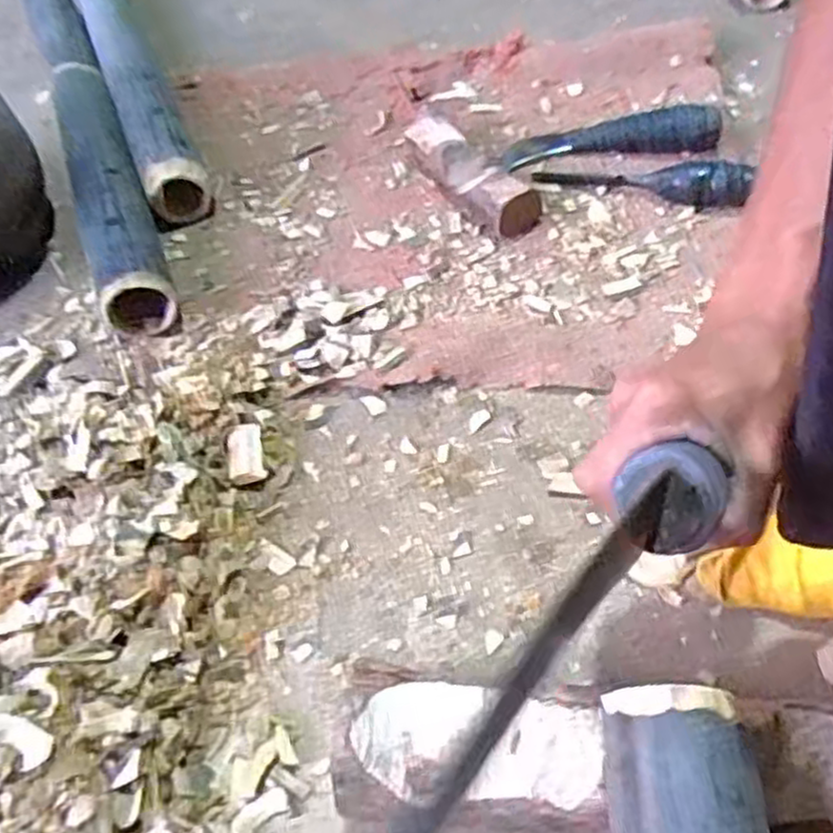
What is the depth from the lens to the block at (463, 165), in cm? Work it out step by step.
Edges: (406, 128), (532, 230)
True size across the view ~ 15.1 cm
Size in the image = sqrt((532 - 406)**2 + (230 - 128)**2) = 162 px
Focal length ~ 760 px
Depth = focal length * true size / size in the image = 760 * 15.1 / 162 = 70.8 cm
